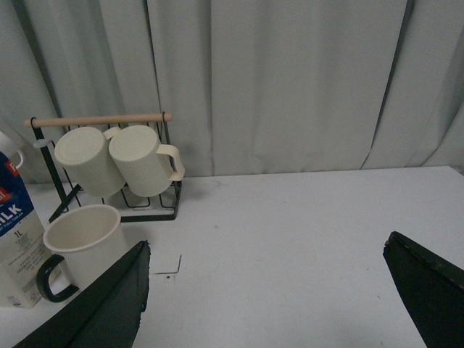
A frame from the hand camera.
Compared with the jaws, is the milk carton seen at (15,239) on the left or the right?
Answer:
left
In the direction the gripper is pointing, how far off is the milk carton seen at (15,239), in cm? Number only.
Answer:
18.0
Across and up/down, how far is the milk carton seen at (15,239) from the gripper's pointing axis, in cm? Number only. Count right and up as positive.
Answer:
-26.6, -16.4
